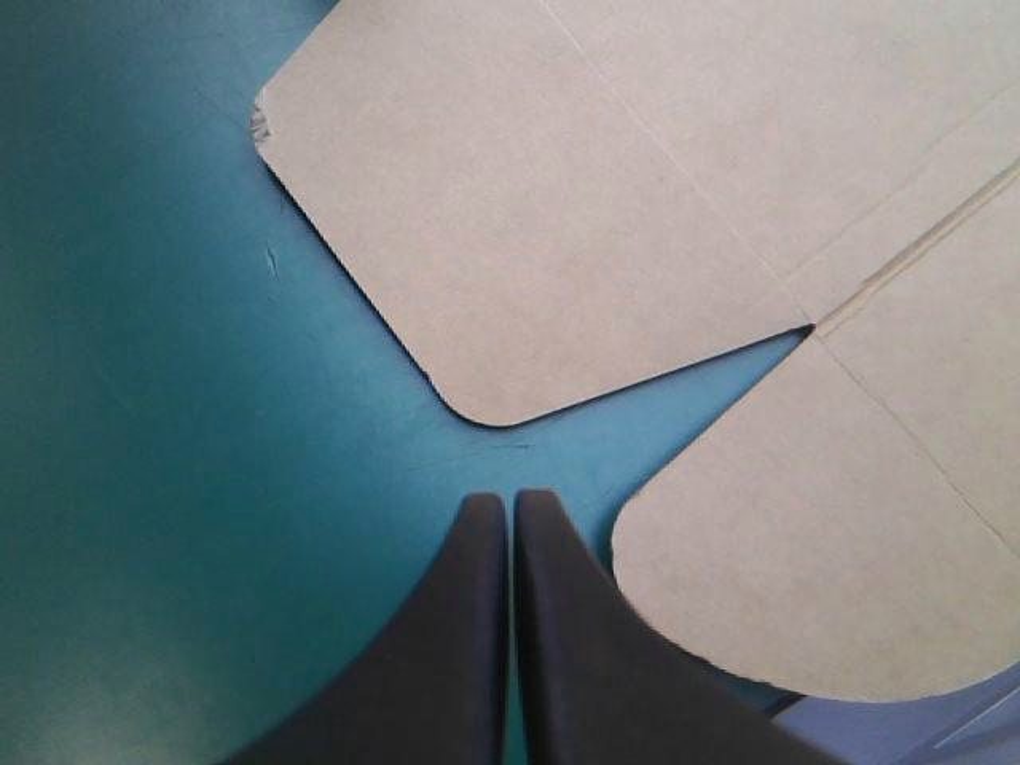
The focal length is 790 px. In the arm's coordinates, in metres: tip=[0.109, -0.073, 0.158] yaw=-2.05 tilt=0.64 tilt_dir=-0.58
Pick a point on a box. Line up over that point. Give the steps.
Box: at (636, 192)
Where the gripper would land: (487, 557)
Error right in the picture ≈ 0.046 m
Error up in the picture ≈ 0.103 m
Picture right, in the arm's axes = (cos(yaw), sin(yaw)) = (cos(-2.05), sin(-2.05)) = (-0.461, -0.887)
Picture up, in the arm's axes = (-sin(yaw), cos(yaw)) = (0.887, -0.461)
Move = error right * picture right + error up * picture up = 0.046 * (-0.461, -0.887) + 0.103 * (0.887, -0.461) = (0.070, -0.088) m
Goal = tip + move = (0.109, -0.073) + (0.070, -0.088) = (0.179, -0.161) m
Length of the move = sqrt(0.070^2 + (-0.088)^2) = 0.112 m
Already lined up (within 0.02 m)? 0.112 >= 0.02, so no
